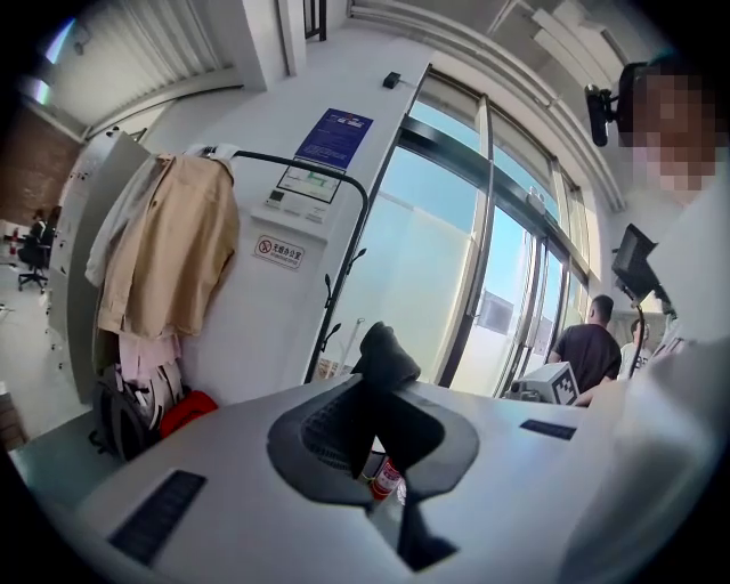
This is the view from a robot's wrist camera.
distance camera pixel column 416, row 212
49.6 in.
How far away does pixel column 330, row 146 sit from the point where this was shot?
31.3 in.
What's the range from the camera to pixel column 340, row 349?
46.2 in.
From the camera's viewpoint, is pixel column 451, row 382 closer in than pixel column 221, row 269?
No.
